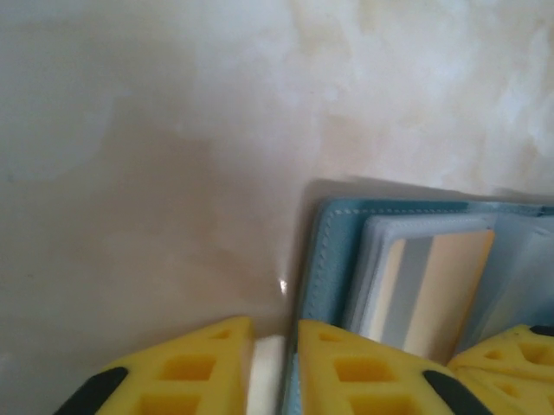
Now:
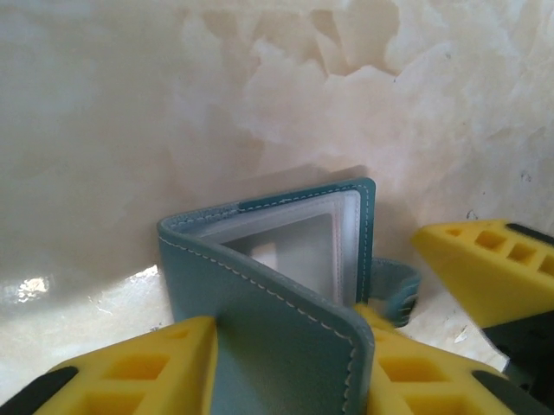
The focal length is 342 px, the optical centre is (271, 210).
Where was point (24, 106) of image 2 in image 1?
[429, 66]
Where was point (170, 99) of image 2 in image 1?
[504, 93]
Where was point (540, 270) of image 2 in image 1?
out of view
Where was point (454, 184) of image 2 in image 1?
out of view
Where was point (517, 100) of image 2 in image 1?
out of view
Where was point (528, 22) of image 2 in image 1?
out of view
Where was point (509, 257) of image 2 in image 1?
out of view
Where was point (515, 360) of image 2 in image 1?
out of view
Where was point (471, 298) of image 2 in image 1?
out of view
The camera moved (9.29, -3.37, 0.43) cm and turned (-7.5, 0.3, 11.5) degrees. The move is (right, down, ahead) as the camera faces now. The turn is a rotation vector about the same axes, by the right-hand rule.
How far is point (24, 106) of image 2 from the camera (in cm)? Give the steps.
In image 1: (429, 66)
Lens distortion: small
With the camera's turn undone = (429, 66) rotated by (7.5, -0.3, -11.5) degrees = (400, -21)
Parallax in x = 400 - 24 = 376 px
Pixels from centre = 400 - 271 = 129 px
Depth = (focal length × move right - pixels from centre × move ahead) / parallax = (342 × 9.29 - 129 × 0.43) / 376 = (3177.18 - 55.47) / 376 = 3121.71 / 376 = 8.3 cm
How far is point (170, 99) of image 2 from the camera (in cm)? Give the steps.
In image 1: (504, 93)
Lens distortion: small
With the camera's turn undone = (504, 93) rotated by (7.5, -0.3, -11.5) degrees = (482, -7)
Parallax in x = 482 - 170 = 312 px
Pixels from centre = 482 - 271 = 211 px
Depth = (focal length × move right - pixels from centre × move ahead) / parallax = (342 × 9.29 - 211 × 0.43) / 312 = (3177.18 - 90.73) / 312 = 3086.45 / 312 = 9.9 cm
